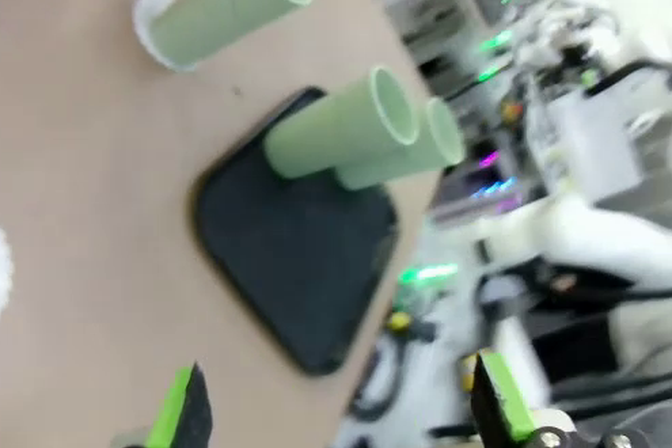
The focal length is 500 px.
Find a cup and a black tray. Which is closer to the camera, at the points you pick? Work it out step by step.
Cup: pixel (367, 118), depth ≈ 47.4 cm
Black tray: pixel (303, 246), depth ≈ 57.3 cm
Compare the depths: 47.4 < 57.3
Answer: cup
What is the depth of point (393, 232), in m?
0.727
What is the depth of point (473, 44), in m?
2.360
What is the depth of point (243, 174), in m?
0.528
